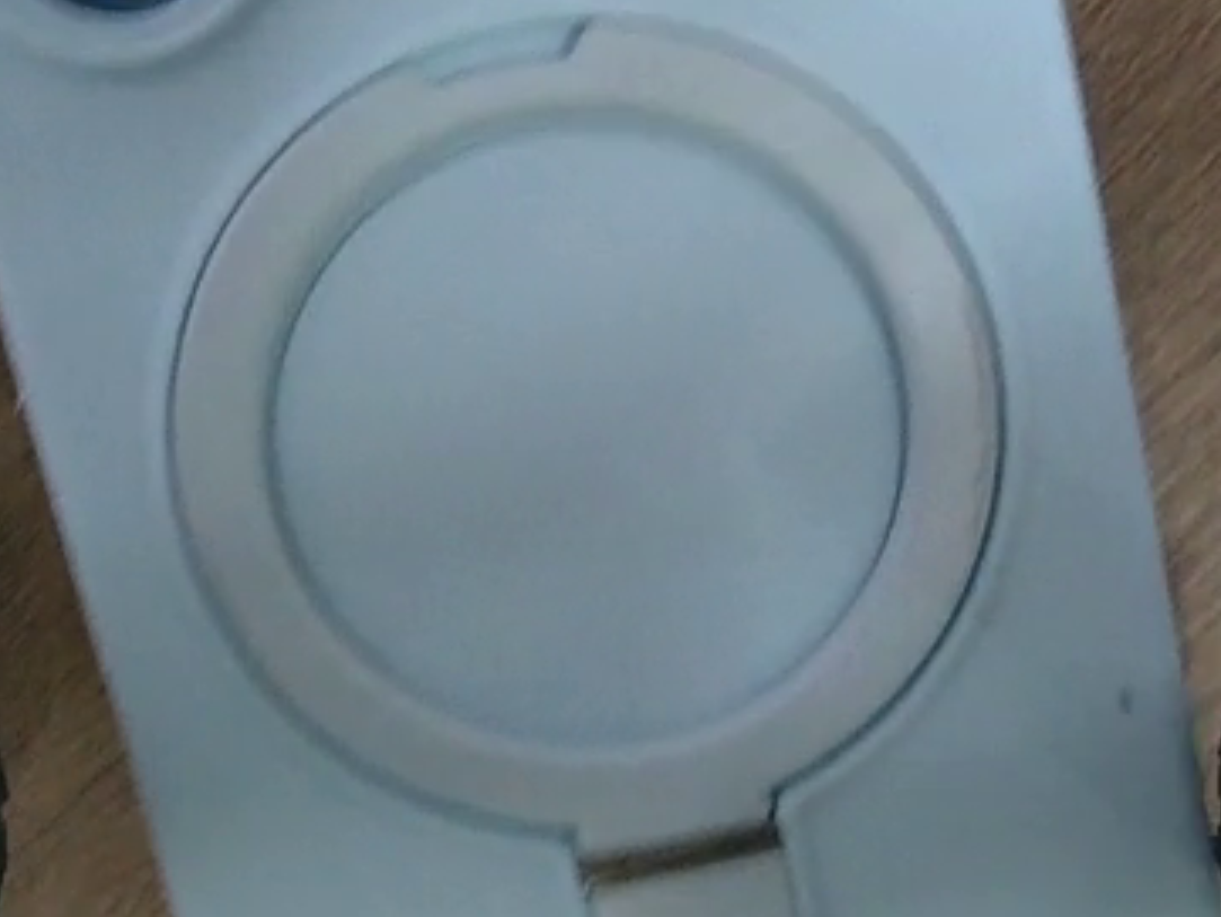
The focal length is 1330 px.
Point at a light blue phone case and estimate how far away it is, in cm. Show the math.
Location: (586, 302)
Opposite edges: (16, 362), (1091, 166)
Size in the image = sqrt((1091 - 16)^2 + (362 - 166)^2) = 1093 px
True size ≈ 7.5 cm
Distance from the camera = focal length * true size / size in the image = 1330 * 7.5 / 1093 = 9.1 cm
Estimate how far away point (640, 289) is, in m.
0.091
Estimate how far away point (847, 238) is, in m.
0.090
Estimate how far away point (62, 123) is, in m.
0.088
